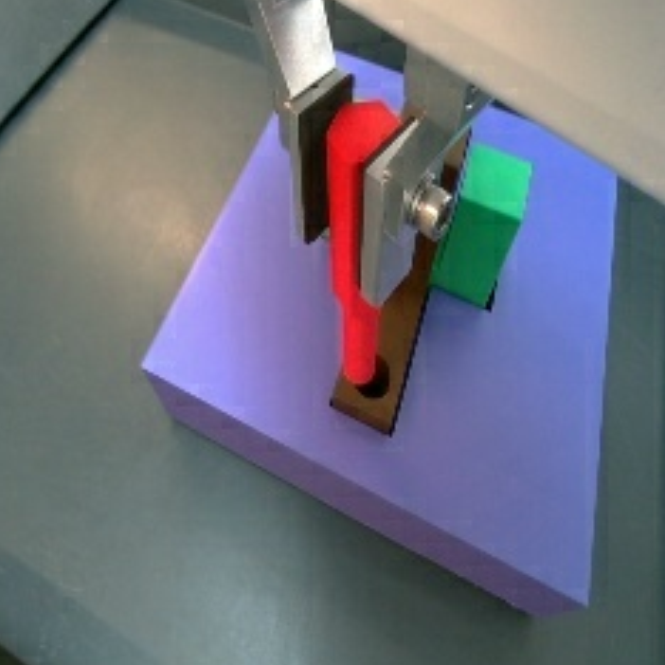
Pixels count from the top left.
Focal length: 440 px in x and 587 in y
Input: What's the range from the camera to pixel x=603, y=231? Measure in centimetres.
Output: Around 28.0 centimetres.
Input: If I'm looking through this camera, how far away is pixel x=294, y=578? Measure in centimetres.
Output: It's 24.5 centimetres away.
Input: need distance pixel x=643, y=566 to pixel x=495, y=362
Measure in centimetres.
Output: Roughly 12.7 centimetres.
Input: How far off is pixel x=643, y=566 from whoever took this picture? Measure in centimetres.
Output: That's 25.4 centimetres.
